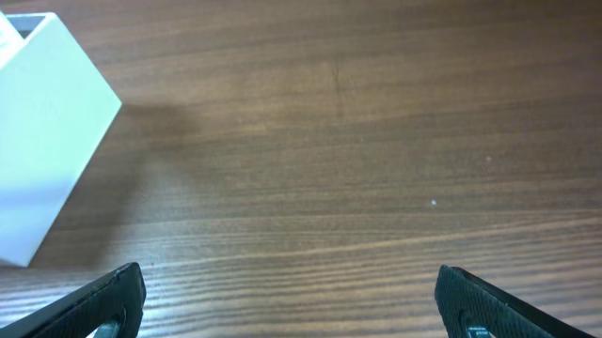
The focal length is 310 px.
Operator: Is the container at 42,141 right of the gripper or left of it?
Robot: left
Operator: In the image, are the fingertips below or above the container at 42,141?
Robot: below
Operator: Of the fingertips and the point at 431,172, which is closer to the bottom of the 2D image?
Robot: the fingertips
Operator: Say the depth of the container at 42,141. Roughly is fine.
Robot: 10in
